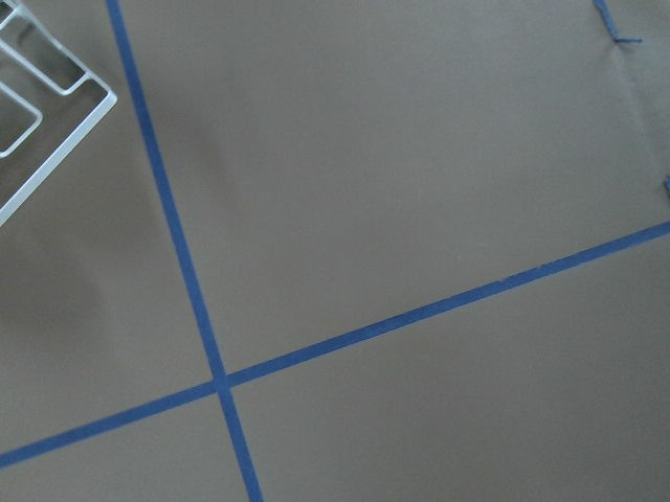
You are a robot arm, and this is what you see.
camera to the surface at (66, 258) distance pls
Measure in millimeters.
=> about 366 millimeters
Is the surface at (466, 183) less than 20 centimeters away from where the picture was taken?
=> no
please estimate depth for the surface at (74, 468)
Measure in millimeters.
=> about 352 millimeters
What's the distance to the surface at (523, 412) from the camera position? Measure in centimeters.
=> about 37.8 centimeters
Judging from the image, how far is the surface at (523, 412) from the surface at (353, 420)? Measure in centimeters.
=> about 13.3 centimeters
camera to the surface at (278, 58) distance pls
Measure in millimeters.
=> about 395 millimeters
